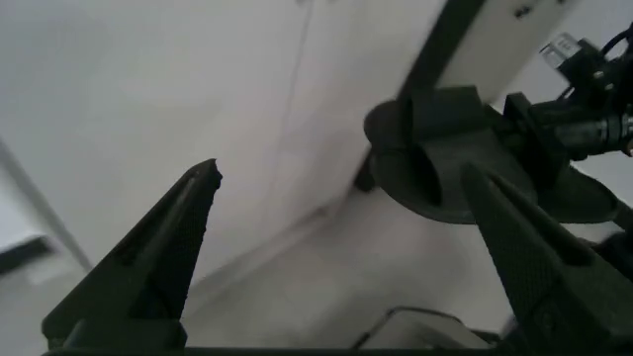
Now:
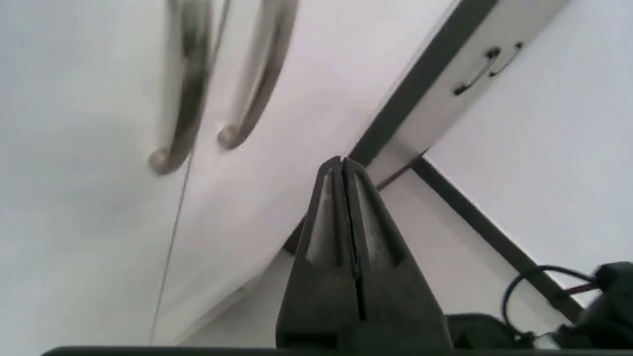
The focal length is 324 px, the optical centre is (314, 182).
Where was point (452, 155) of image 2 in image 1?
[519, 83]
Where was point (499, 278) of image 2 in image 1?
hidden
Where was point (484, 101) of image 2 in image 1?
[555, 18]
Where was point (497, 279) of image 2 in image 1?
hidden
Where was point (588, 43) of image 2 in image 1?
out of view
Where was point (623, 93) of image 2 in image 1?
out of view
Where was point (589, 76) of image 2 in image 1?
out of view
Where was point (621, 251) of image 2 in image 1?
out of view
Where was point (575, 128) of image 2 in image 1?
out of view
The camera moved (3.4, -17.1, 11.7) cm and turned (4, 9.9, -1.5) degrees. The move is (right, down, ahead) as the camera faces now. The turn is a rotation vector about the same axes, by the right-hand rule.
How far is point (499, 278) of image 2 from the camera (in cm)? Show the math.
Same point in image 1: hidden, so can't triangulate
Depth by eye ~ 119.5 cm
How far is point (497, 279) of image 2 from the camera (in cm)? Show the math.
Same point in image 1: hidden, so can't triangulate
Depth by eye ~ 118.3 cm
